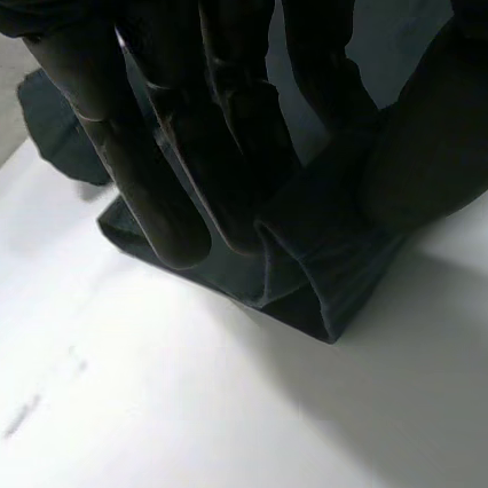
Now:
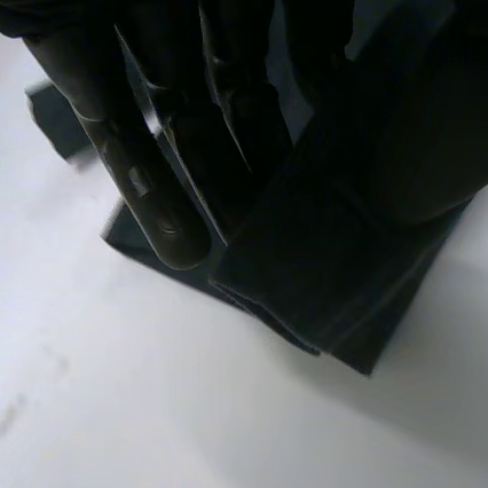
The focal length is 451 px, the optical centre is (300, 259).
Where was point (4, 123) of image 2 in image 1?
out of view
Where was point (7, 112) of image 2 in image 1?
out of view
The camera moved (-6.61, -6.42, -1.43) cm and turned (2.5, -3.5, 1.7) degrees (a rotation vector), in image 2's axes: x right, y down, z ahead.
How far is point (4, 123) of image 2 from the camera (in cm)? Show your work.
In image 1: out of view, so can't triangulate
Depth by eye ≈ 64.1 cm
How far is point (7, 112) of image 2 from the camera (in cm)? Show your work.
In image 1: out of view, so can't triangulate
Depth by eye ≈ 64.1 cm
